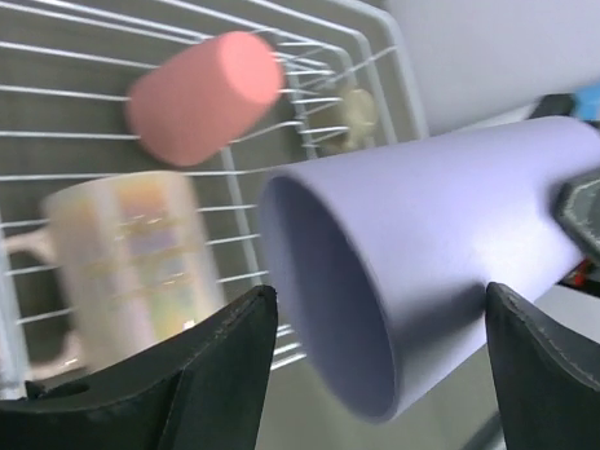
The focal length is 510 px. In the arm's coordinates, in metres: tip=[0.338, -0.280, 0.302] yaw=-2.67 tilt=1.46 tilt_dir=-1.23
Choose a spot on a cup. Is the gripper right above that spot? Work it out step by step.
Cup: pixel (387, 239)
Where the gripper would land: (378, 296)
Error right in the picture ≈ -0.014 m
Error up in the picture ≈ 0.008 m
Picture right, in the arm's axes = (cos(yaw), sin(yaw)) = (cos(-2.67), sin(-2.67)) = (-0.891, -0.454)
Picture up, in the arm's axes = (-sin(yaw), cos(yaw)) = (0.454, -0.891)
Move = error right × picture right + error up × picture up = -0.014 × (-0.891, -0.454) + 0.008 × (0.454, -0.891) = (0.016, -0.001) m
Goal = tip + move = (0.338, -0.280) + (0.016, -0.001) = (0.354, -0.281) m
Length of the move = √(0.016² + (-0.001)²) = 0.016 m
Lined up (within 0.02 m)? 0.016 < 0.02, so yes
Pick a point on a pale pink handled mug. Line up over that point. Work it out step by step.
Pale pink handled mug: pixel (194, 104)
Where the gripper would land: (378, 296)
Error right in the picture ≈ 0.007 m (as if seen from straight overhead; perspective puts the point's pixel left of the landing spot)
Error up in the picture ≈ 0.192 m
Picture right, in the arm's axes = (cos(yaw), sin(yaw)) = (cos(-2.67), sin(-2.67)) = (-0.891, -0.454)
Picture up, in the arm's axes = (-sin(yaw), cos(yaw)) = (0.454, -0.891)
Move = error right × picture right + error up × picture up = 0.007 × (-0.891, -0.454) + 0.192 × (0.454, -0.891) = (0.081, -0.174) m
Goal = tip + move = (0.338, -0.280) + (0.081, -0.174) = (0.419, -0.454) m
Length of the move = √(0.081² + (-0.174)²) = 0.192 m
Lined up already (within 0.02 m)? 0.192 ≥ 0.02, so no
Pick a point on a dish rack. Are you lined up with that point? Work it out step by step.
Dish rack: pixel (71, 7)
Where the gripper would land: (378, 296)
Error right in the picture ≈ -0.072 m
Error up in the picture ≈ 0.286 m
Picture right, in the arm's axes = (cos(yaw), sin(yaw)) = (cos(-2.67), sin(-2.67)) = (-0.891, -0.454)
Picture up, in the arm's axes = (-sin(yaw), cos(yaw)) = (0.454, -0.891)
Move = error right × picture right + error up × picture up = -0.072 × (-0.891, -0.454) + 0.286 × (0.454, -0.891) = (0.194, -0.222) m
Goal = tip + move = (0.338, -0.280) + (0.194, -0.222) = (0.532, -0.502) m
Length of the move = √(0.194² + (-0.222)²) = 0.295 m
Lined up (within 0.02 m)? 0.295 ≥ 0.02, so no
